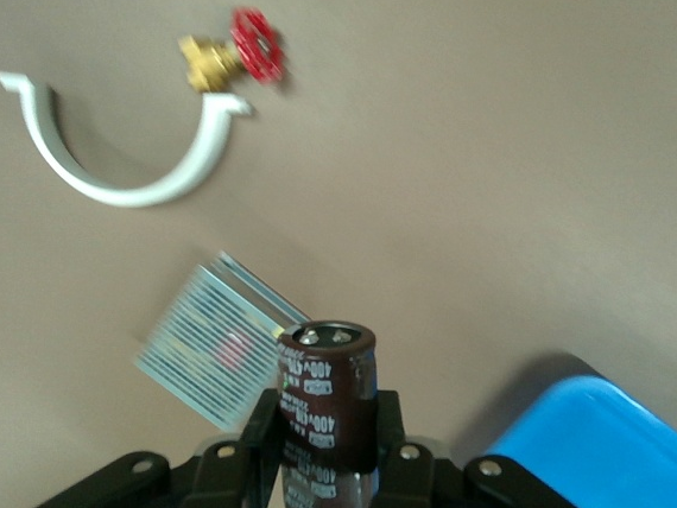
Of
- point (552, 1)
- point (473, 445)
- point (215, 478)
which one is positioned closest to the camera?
point (215, 478)

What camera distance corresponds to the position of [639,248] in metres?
0.355

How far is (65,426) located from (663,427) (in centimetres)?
53.7

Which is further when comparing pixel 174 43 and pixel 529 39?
pixel 174 43

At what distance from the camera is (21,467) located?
476mm

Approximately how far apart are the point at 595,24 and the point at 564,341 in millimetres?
248

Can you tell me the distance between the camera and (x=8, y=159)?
0.414 meters

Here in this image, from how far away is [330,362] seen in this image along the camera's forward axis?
13.1cm

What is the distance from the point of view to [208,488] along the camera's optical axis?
0.321ft

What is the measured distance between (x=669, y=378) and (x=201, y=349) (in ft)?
1.283

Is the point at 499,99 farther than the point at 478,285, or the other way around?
the point at 478,285

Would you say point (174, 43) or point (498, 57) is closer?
point (498, 57)

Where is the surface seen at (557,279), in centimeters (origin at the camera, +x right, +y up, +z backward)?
(18.0, -2.1, -36.8)

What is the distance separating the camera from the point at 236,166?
0.387m

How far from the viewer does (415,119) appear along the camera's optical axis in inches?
14.19

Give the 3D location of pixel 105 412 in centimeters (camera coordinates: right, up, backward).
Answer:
(-22.5, -15.4, -45.1)

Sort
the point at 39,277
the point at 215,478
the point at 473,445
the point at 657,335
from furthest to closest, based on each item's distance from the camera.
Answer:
the point at 39,277 > the point at 473,445 > the point at 657,335 > the point at 215,478

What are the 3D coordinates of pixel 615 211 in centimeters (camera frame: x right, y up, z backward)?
(21.9, 3.3, -35.2)

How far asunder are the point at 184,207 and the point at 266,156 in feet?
0.280

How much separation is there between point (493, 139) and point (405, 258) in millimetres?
117

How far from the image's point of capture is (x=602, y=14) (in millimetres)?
328

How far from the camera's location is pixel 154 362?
1.283 ft

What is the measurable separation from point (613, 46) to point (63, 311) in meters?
0.515
